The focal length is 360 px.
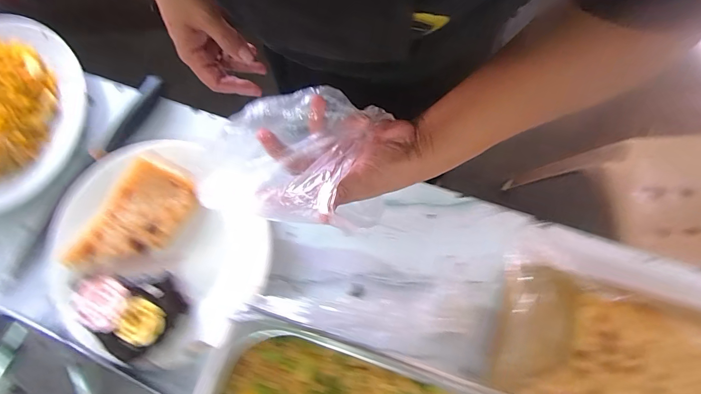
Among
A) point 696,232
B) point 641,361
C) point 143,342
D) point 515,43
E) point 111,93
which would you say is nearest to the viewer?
point 515,43

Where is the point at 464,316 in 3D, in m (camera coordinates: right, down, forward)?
(0.123, 0.131, 0.403)

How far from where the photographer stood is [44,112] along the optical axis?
44.1 cm

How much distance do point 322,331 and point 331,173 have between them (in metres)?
0.171

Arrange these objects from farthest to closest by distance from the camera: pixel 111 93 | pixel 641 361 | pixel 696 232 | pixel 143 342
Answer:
pixel 696 232 → pixel 111 93 → pixel 641 361 → pixel 143 342

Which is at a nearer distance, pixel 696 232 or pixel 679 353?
pixel 679 353

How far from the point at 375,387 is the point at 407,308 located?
8.4 centimetres

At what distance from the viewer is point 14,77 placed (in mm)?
432

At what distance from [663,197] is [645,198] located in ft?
0.127

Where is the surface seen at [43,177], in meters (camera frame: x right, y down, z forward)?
(-0.372, -0.023, 0.421)

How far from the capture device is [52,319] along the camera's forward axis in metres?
0.412

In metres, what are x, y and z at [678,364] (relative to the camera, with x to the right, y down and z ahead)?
(0.333, 0.171, 0.386)

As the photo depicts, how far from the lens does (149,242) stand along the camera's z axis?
0.407m

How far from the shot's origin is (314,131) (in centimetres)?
30.8

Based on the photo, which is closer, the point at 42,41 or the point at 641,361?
the point at 641,361

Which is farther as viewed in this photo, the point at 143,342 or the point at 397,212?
the point at 397,212

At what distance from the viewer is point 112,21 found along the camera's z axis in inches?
54.65

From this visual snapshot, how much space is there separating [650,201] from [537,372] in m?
0.557

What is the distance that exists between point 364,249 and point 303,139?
0.183 meters

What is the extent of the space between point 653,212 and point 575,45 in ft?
2.151

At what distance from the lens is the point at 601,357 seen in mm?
393

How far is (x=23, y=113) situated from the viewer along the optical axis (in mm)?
427

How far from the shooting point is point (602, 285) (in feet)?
1.306
